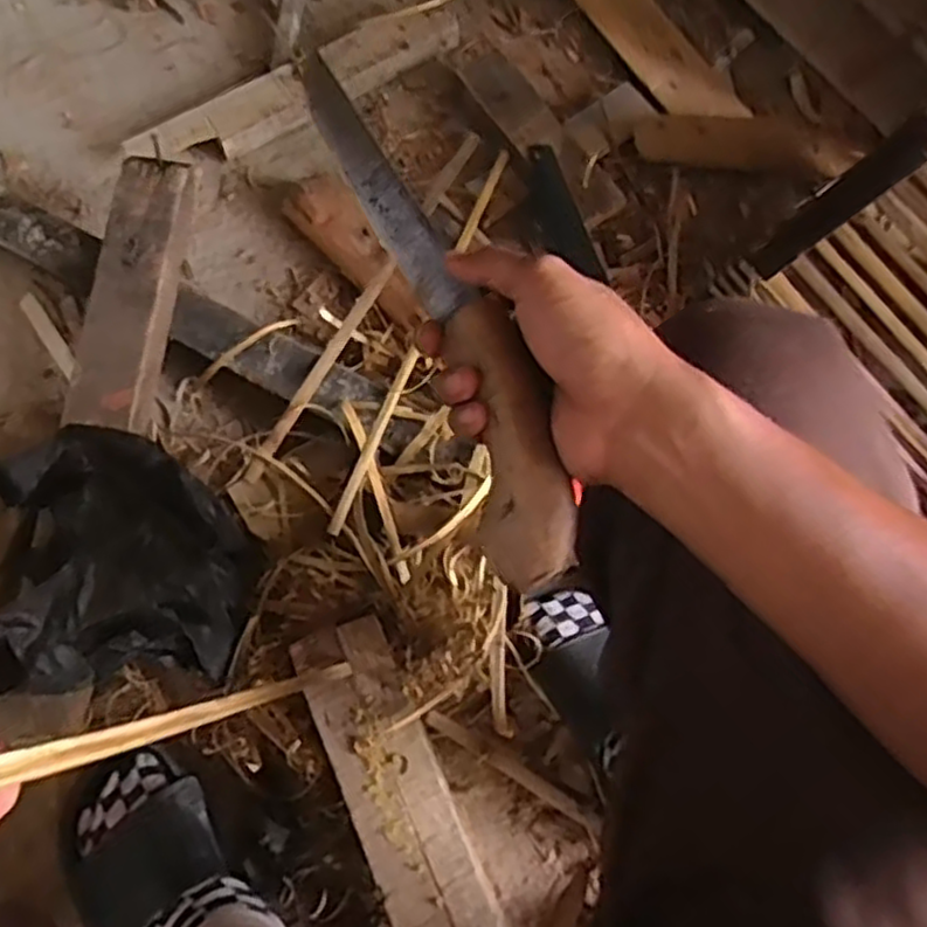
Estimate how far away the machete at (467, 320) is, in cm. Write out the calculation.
Opposite edges: (317, 53), (533, 598)
Real size: about 30.9 cm
Apparent size = sqrt((533 - 317)^2 + (598 - 53)^2) = 586 px
Focal length: about 820 px
Depth = focal length * real size / apparent size = 820 * 30.9 / 586 = 43.2 cm
